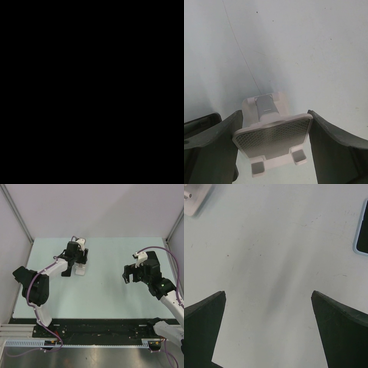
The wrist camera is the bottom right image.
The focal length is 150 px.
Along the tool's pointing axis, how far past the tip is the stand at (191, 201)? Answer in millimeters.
The stand at (191, 201): 324 mm.
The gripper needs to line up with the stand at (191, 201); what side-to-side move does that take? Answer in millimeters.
Just about 207 mm to the left.
